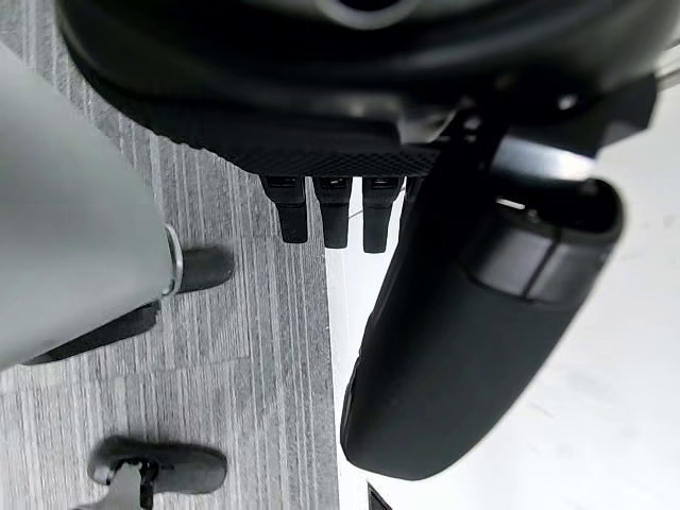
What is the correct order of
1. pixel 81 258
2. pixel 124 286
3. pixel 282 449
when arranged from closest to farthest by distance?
pixel 81 258 → pixel 124 286 → pixel 282 449

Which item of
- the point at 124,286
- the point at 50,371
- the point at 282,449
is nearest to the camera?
the point at 124,286

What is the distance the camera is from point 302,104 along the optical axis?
0.052m

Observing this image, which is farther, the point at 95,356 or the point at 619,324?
the point at 95,356

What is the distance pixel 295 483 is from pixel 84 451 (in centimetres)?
34.4

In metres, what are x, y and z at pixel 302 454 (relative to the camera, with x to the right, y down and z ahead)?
(-0.099, 0.347, 0.594)

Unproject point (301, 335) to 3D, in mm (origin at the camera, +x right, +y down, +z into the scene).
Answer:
(-102, 125, 602)

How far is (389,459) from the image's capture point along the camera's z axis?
79 millimetres

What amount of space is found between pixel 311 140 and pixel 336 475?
0.703m

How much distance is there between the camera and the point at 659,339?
0.544ft

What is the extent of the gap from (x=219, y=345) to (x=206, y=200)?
251 millimetres

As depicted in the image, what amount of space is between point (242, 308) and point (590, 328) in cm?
50.4

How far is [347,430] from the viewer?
0.078 metres

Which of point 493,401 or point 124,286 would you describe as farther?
point 124,286

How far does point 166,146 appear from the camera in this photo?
523 mm

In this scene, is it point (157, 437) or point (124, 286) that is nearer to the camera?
point (124, 286)

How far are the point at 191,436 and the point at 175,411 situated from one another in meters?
0.050

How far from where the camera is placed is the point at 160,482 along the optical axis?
466mm

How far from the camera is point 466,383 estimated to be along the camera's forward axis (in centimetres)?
6.0

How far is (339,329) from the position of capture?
1.900 ft

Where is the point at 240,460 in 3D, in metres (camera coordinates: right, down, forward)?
(-0.199, 0.333, 0.551)

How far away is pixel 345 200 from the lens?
140 mm

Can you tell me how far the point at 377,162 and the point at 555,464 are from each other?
0.260 metres
